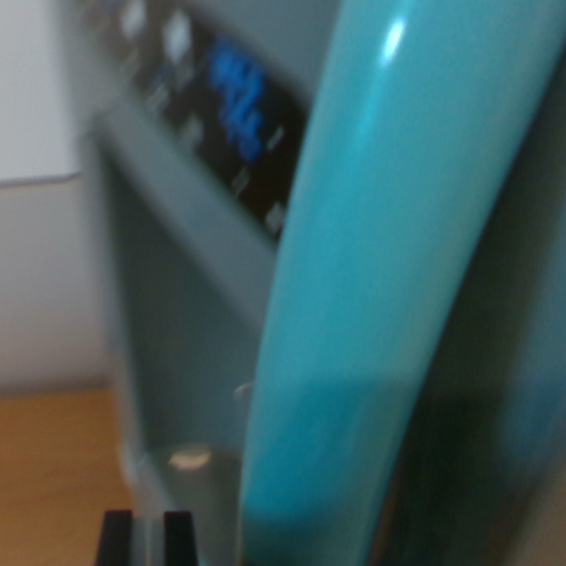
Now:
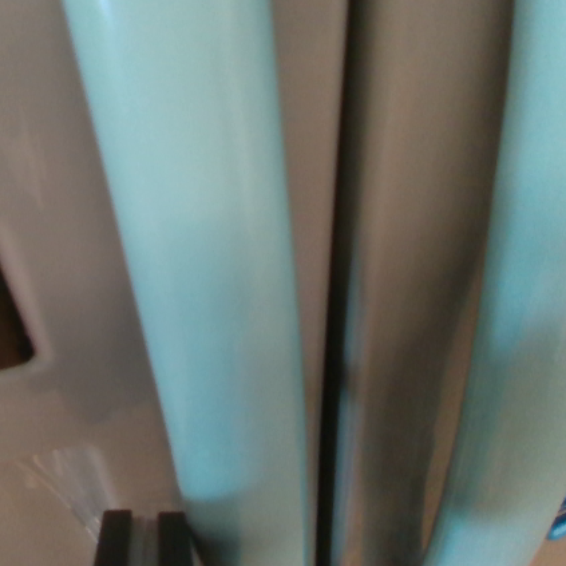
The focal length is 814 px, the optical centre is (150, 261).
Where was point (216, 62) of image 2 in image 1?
out of view
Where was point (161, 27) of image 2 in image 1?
out of view
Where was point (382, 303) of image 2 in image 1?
out of view
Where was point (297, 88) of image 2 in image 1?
out of view
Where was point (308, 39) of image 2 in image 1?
out of view
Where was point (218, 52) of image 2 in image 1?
out of view
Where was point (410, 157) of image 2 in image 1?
out of view
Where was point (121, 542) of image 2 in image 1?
on the gripper
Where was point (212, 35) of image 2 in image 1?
out of view
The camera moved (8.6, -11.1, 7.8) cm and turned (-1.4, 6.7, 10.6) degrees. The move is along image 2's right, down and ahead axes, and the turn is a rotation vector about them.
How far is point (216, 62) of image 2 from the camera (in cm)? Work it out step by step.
Match in image 1: out of view, so can't triangulate
Depth by eye ≈ 9.4 cm
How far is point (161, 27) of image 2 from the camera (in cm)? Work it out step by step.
Match in image 1: out of view, so can't triangulate
Depth by eye ≈ 9.1 cm
